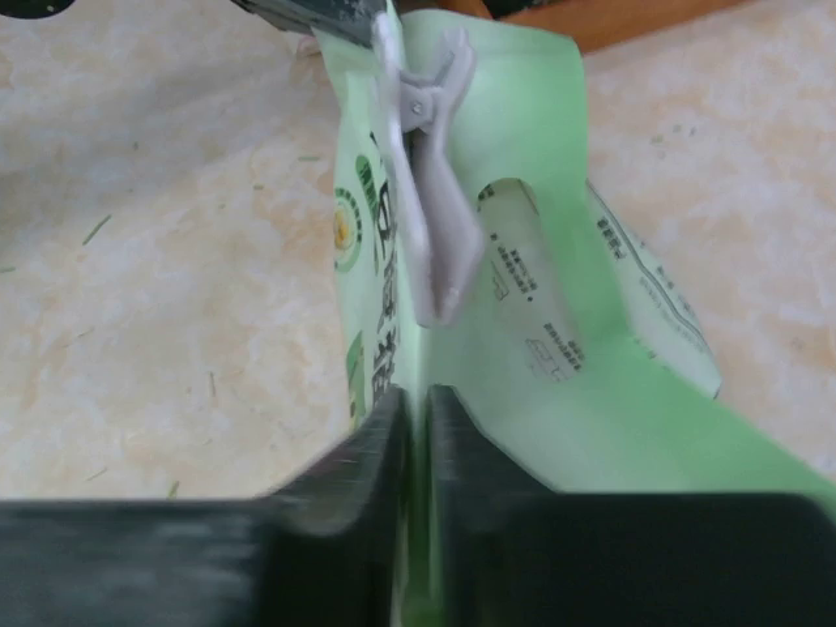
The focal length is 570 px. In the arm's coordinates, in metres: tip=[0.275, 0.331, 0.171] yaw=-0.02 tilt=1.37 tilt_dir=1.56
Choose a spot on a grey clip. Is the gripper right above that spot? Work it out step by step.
Grey clip: pixel (433, 222)
Going straight down, the gripper lands at: (423, 395)
Gap right in the image ≈ 0.003 m
Gap up in the image ≈ 0.028 m
Image right, in the arm's axes = (cos(yaw), sin(yaw)) = (cos(-0.02), sin(-0.02)) = (1.000, -0.020)
Image up, in the arm's axes = (-sin(yaw), cos(yaw)) = (0.020, 1.000)
Move = gap right · image right + gap up · image up = 0.003 · (1.000, -0.020) + 0.028 · (0.020, 1.000) = (0.004, 0.028) m
Goal = tip + move = (0.275, 0.331) + (0.004, 0.028) = (0.279, 0.359) m
Length of the move = √(0.004² + 0.028²) = 0.028 m
Lined up (within 0.02 m)? 0.028 ≥ 0.02, so no
